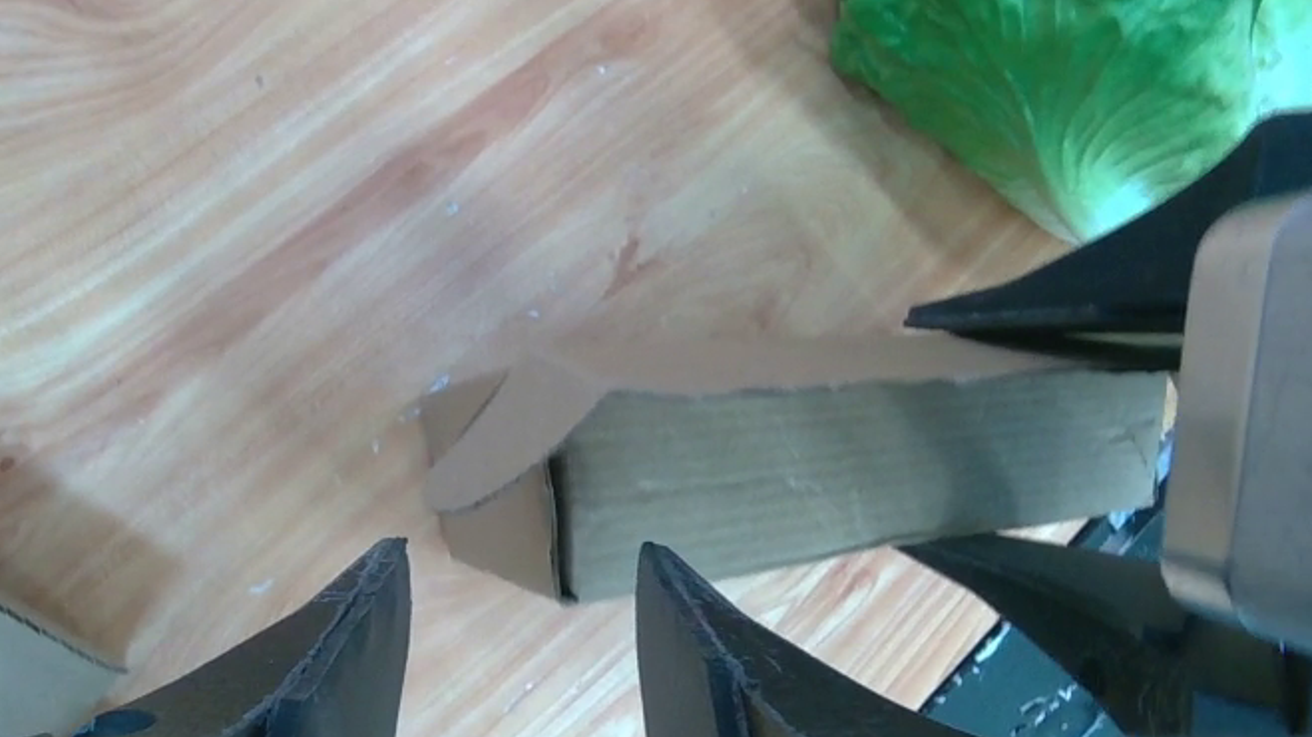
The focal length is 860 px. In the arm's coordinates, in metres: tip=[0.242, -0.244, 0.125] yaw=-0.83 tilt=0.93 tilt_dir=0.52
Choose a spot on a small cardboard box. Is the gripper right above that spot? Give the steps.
Small cardboard box: at (757, 453)
Going straight down, the gripper lands at: (410, 519)
Error right in the picture ≈ 0.060 m
Error up in the picture ≈ 0.021 m
Picture right, in the arm's axes = (cos(yaw), sin(yaw)) = (cos(-0.83), sin(-0.83)) = (0.675, -0.738)
Picture up, in the arm's axes = (-sin(yaw), cos(yaw)) = (0.738, 0.675)
Move = error right × picture right + error up × picture up = 0.060 × (0.675, -0.738) + 0.021 × (0.738, 0.675) = (0.056, -0.030) m
Goal = tip + move = (0.242, -0.244) + (0.056, -0.030) = (0.298, -0.274) m
Distance to move = √(0.056² + (-0.030)²) = 0.064 m
Lined up (within 0.02 m)? 0.064 ≥ 0.02, so no
